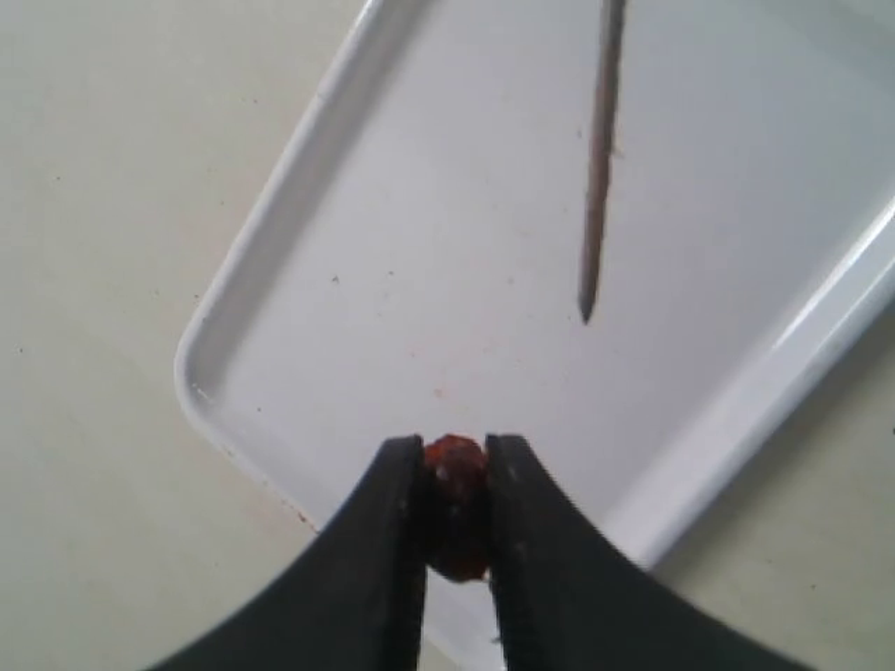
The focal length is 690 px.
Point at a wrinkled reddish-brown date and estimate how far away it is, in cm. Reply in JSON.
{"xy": [455, 492], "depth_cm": 10.6}
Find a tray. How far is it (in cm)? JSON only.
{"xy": [389, 297], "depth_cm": 26.1}
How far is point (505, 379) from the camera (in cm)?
24.9
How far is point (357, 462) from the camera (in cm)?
27.2
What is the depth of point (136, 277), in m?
0.30
